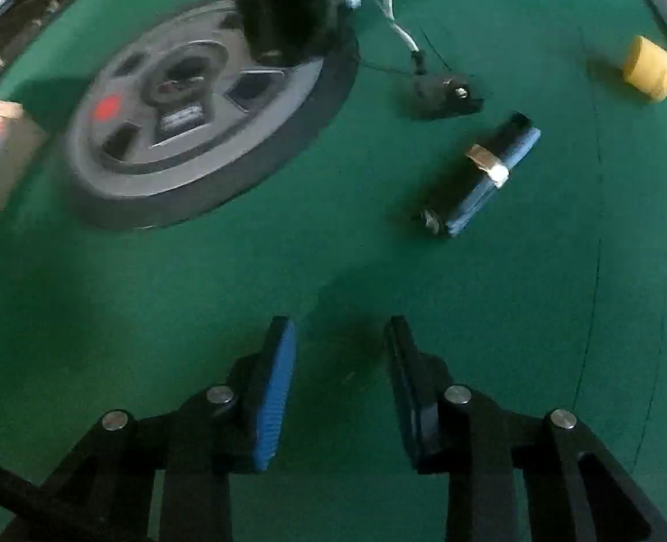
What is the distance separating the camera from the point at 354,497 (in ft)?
0.373

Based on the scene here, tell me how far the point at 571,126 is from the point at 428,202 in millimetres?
107

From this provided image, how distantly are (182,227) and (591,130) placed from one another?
0.227 metres

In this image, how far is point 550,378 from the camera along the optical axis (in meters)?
0.119

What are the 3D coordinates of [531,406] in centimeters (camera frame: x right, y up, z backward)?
(7.6, -5.4, -11.6)

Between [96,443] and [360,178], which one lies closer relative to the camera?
[96,443]

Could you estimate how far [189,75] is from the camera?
0.634 ft

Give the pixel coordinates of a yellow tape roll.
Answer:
(649, 68)

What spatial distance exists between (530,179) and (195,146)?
6.73 inches

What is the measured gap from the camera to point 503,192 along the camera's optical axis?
0.479 ft

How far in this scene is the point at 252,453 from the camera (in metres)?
0.068

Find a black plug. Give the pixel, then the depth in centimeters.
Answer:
(441, 94), 15.8 centimeters

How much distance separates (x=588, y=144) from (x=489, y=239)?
0.093m

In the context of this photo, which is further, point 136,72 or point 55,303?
point 136,72

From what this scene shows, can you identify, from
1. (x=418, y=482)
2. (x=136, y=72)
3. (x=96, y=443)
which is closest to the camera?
(x=96, y=443)

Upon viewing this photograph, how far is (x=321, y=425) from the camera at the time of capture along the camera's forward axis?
0.408 feet

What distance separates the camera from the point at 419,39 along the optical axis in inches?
7.27

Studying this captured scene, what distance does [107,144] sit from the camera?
7.21 inches

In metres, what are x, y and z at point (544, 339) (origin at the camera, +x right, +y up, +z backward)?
(0.084, -0.029, -0.124)
